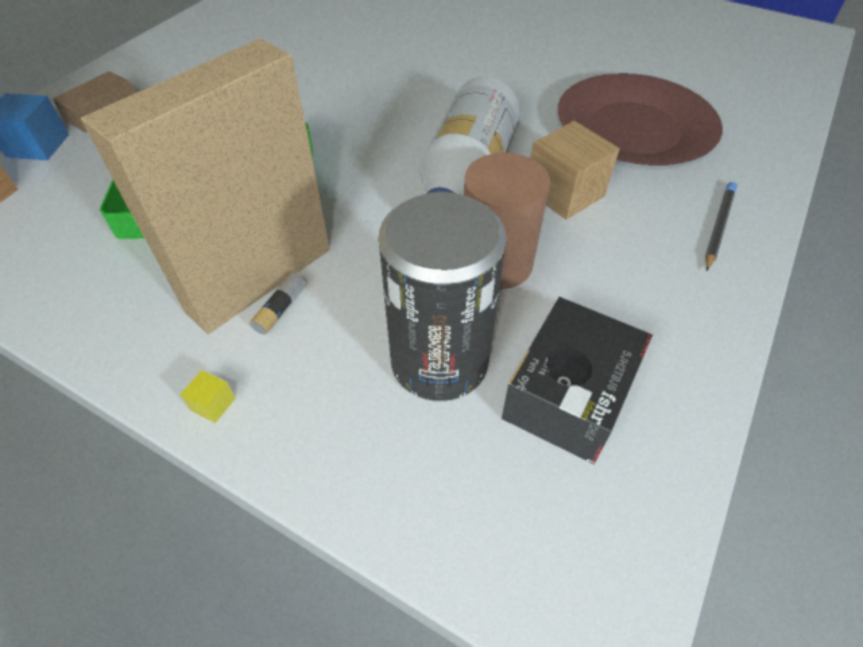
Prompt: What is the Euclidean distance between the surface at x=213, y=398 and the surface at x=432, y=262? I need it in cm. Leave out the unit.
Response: 16.8

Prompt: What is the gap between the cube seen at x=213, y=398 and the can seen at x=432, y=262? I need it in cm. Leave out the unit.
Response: 10.2

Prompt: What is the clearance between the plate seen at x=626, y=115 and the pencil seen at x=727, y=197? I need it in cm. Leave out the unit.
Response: 3.1

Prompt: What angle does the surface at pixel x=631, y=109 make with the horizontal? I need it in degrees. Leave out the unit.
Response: 0

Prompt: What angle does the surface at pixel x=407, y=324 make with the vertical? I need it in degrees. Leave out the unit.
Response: 0

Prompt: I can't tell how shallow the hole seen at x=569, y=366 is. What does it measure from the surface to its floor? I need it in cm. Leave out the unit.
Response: 1.1

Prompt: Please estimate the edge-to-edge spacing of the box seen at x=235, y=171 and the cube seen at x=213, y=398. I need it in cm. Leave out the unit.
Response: 4.3

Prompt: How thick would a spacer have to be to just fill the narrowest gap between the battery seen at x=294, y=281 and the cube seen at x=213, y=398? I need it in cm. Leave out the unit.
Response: 4.9

